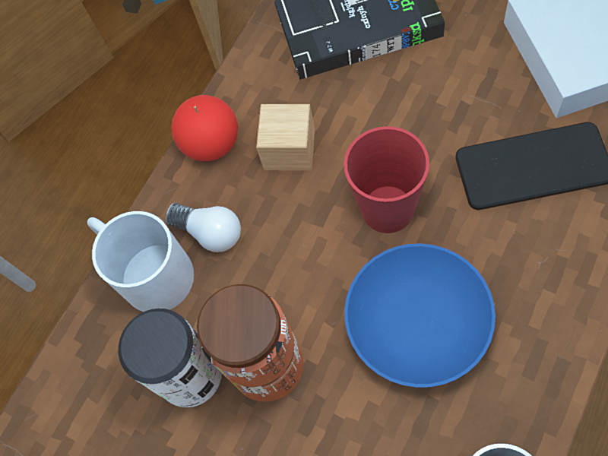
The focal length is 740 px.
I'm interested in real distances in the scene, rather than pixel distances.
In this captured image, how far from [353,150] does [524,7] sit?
28.0 cm

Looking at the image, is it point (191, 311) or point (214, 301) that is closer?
point (214, 301)

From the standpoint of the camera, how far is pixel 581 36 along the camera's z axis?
0.799 metres

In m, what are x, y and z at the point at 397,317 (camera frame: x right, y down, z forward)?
(0.092, 0.089, 0.739)

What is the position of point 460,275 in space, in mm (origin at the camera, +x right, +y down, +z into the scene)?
(154, 47, 735)

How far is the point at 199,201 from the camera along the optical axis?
2.695ft

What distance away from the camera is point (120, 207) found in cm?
174.2

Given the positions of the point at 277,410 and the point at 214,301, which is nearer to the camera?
the point at 214,301

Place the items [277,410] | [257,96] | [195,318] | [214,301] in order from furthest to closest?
[257,96] > [195,318] > [277,410] > [214,301]

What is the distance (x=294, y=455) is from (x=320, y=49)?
446 mm

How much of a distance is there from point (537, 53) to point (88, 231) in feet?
3.965

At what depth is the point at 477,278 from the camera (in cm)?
72.1

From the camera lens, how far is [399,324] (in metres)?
0.736

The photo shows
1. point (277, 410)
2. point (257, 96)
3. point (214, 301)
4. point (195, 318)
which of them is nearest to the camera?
point (214, 301)

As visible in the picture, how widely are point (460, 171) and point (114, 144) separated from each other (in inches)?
47.57

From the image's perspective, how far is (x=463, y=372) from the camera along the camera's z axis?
2.247ft

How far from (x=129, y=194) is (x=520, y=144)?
1.154 m

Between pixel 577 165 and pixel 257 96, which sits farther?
pixel 257 96

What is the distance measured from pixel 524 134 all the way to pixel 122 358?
1.554 ft

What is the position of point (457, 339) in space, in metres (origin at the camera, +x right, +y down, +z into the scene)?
(0.149, 0.108, 0.722)

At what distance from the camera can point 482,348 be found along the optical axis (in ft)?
2.272

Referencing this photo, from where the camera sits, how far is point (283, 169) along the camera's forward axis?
0.821m

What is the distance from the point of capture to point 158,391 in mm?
653
